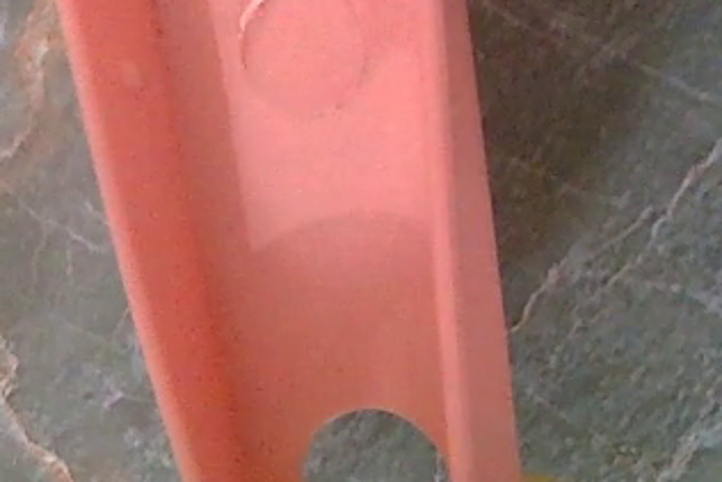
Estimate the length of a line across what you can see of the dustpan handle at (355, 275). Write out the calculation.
Actual size ≈ 2.7 cm
Edges: (131, 303), (494, 259)
Size in the image = √((494 − 131)² + (303 − 259)²) = 366 px
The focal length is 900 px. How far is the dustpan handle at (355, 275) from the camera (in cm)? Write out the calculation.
Depth = focal length × actual size ÷ size in the image = 900 × 2.7 ÷ 366 = 6.6 cm
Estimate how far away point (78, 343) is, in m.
0.11
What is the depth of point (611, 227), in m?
0.09
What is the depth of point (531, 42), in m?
0.09
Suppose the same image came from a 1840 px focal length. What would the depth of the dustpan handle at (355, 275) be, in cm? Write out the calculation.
Depth = focal length × actual size ÷ size in the image = 1840 × 2.7 ÷ 366 = 13.6 cm
